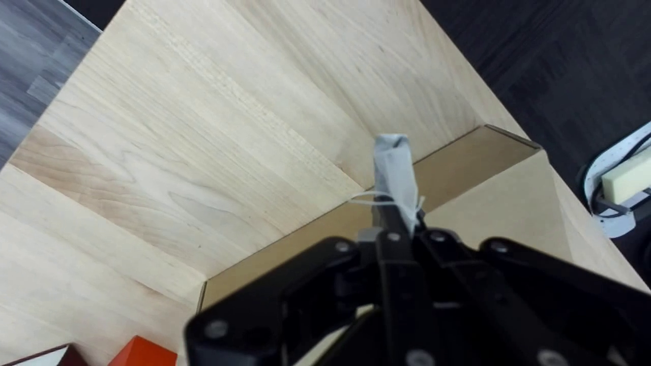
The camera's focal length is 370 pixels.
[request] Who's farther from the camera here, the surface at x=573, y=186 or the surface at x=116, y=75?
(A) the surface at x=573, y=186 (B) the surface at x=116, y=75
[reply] (A)
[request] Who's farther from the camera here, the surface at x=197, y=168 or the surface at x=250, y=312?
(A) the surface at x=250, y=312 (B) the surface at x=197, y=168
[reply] (B)
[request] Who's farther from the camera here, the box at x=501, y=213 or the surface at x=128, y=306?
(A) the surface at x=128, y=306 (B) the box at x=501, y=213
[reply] (A)
